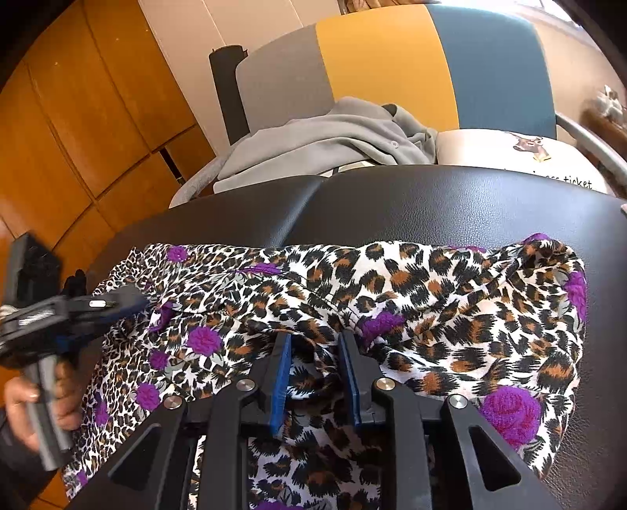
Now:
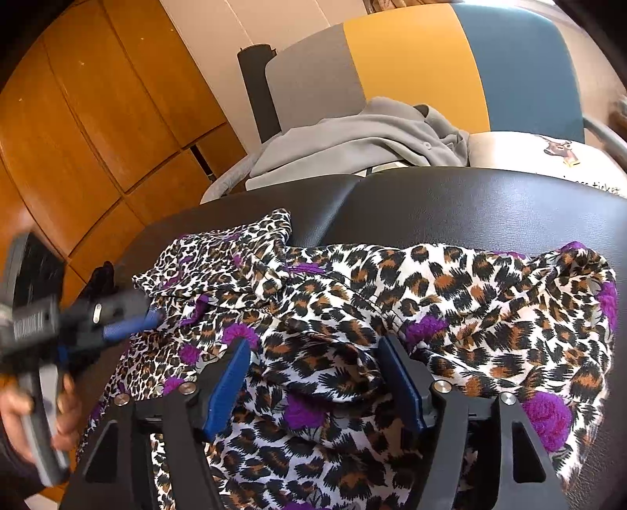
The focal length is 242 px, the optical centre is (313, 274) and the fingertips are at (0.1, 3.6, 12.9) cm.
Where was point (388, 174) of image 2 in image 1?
[352, 174]
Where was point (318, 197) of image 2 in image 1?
[281, 199]
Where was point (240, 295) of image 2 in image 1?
[202, 299]
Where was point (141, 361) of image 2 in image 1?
[114, 369]
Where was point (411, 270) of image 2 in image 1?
[366, 268]
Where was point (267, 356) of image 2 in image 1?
[229, 357]
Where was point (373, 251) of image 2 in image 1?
[330, 251]
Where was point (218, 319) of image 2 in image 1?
[183, 324]
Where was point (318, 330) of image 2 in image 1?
[277, 330]
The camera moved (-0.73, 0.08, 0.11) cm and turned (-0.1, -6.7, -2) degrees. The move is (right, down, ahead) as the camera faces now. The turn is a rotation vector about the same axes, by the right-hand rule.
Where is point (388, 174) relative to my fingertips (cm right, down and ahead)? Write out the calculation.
In image 1: (352, 174)
Lens distortion: small
With the camera's turn undone = (352, 174) rotated by (0.1, 6.7, 2) degrees = (385, 173)
Parallax in x = 385 - 388 = -3 px, too small to triangulate
Estimated depth ≈ 27.0 cm
Right of the camera ≈ 9.2 cm
Down from the camera ≈ -12.4 cm
From the fingertips = (right, down, depth) - fingertips = (9.2, -12.4, 27.0) - (0.1, 3.6, 12.9) = (9.1, -16.0, 14.1) cm
Would the fingertips close on that exact spot? no
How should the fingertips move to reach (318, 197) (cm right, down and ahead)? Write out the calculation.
In image 1: (281, 199)
Lens distortion: small
With the camera's turn undone = (281, 199) rotated by (0.1, 6.7, 2) degrees = (312, 199)
Parallax in x = 312 - 318 = -6 px, too small to triangulate
Estimated depth ≈ 29.1 cm
Right of the camera ≈ 0.5 cm
Down from the camera ≈ -9.6 cm
From the fingertips = (right, down, depth) - fingertips = (0.5, -9.6, 29.1) - (0.1, 3.6, 12.9) = (0.4, -13.2, 16.2) cm
Would the fingertips close on that exact spot? no
